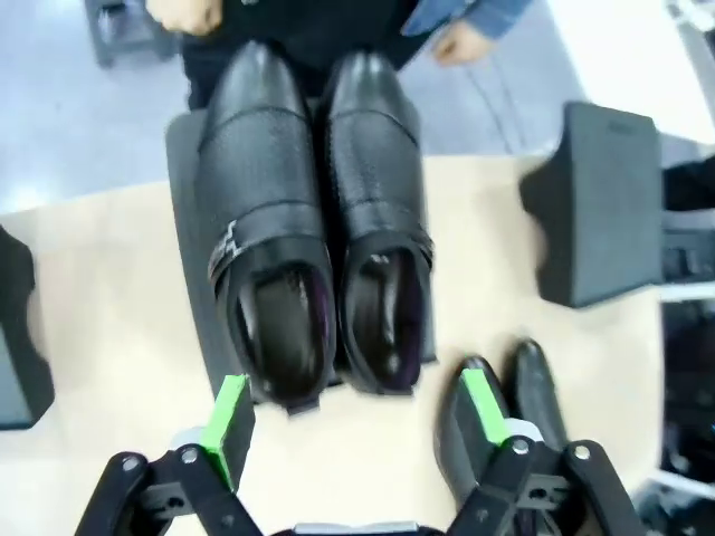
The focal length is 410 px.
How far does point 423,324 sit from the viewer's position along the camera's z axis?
28.0 cm

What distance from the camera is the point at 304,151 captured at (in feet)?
0.868

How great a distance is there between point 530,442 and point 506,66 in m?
1.777

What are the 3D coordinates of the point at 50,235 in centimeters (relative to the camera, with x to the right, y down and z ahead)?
(-32.6, -4.2, 34.4)

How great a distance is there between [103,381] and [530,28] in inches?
82.15

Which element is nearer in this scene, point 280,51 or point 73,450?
point 280,51

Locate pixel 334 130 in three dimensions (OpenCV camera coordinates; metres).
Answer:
(-0.016, -0.103, 0.276)

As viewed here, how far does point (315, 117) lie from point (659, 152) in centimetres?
50.9

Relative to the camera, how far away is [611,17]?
2.212ft

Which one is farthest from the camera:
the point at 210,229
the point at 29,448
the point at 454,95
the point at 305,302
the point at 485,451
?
the point at 454,95

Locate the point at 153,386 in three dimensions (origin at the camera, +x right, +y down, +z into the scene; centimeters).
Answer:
(-20.4, 11.3, 36.2)

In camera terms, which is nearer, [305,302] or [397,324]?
[305,302]

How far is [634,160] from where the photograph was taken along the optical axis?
43.7cm

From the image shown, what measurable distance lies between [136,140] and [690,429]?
10.408ft

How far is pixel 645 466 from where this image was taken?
549mm

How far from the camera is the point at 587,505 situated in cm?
7.5

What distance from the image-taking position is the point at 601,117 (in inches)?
15.94

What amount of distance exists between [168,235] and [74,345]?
155mm

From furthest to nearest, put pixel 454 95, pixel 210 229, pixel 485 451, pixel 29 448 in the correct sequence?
pixel 454 95 → pixel 29 448 → pixel 210 229 → pixel 485 451

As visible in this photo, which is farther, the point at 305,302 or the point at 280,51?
the point at 280,51

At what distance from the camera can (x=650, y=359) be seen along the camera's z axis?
561 mm

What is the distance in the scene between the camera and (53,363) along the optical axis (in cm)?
33.2

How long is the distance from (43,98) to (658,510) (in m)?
3.510
